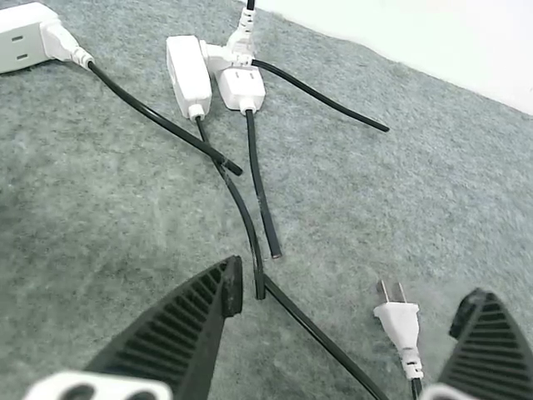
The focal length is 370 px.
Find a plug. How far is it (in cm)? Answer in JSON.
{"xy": [398, 318], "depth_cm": 19.4}
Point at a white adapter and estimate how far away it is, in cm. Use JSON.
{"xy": [186, 64], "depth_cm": 24.0}
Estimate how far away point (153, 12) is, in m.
0.298
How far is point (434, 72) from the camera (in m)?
0.383
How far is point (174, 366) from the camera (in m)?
0.084
